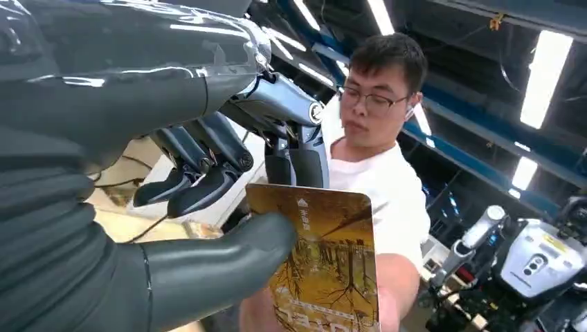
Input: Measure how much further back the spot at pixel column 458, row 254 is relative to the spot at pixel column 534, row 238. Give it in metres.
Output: 0.25 m
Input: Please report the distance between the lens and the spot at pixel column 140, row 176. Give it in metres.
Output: 0.64 m
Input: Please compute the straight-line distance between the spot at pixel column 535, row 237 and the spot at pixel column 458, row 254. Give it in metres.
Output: 0.39 m
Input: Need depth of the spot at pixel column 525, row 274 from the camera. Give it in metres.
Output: 1.50 m
